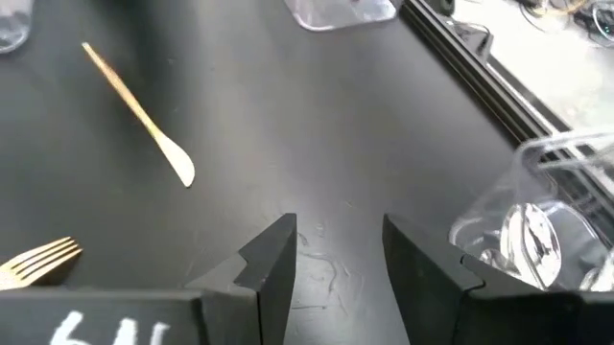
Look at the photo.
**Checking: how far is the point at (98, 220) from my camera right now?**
24.8 centimetres

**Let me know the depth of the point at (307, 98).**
34.0 centimetres

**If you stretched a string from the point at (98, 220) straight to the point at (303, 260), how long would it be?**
16.9 centimetres

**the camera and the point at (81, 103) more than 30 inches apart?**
No

